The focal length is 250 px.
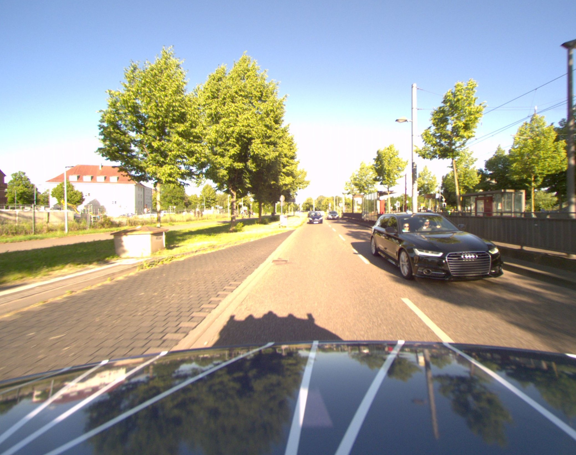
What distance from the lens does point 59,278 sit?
6.55 m

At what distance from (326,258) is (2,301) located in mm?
7324

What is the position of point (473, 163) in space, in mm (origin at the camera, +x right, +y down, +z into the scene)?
(21636, -7392, 26658)

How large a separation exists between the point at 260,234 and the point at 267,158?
5627mm

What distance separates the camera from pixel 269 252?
10.7 meters

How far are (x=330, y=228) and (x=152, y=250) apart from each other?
16500mm

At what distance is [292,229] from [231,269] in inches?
593

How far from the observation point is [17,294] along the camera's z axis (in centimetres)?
542

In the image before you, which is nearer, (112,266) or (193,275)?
(193,275)

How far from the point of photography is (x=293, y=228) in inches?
908

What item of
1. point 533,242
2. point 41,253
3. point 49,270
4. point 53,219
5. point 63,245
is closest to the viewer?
point 533,242

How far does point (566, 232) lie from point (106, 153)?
12645 millimetres

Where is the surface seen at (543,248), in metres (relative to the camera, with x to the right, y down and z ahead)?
(5.88, 0.49, 5.17)

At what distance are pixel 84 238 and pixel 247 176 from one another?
10974 mm

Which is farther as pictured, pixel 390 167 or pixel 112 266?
pixel 390 167

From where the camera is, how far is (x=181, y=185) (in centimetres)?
1225

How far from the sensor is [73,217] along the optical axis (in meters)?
21.3

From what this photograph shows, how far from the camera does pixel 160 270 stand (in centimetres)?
757

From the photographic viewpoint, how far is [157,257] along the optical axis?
8.59 m

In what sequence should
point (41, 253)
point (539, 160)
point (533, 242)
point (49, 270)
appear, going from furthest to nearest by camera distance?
1. point (539, 160)
2. point (41, 253)
3. point (49, 270)
4. point (533, 242)

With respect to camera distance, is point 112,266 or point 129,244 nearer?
point 112,266

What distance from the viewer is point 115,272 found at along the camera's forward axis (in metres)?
6.95

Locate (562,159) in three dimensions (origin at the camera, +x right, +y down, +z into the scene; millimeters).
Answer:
(20713, -5106, 16466)
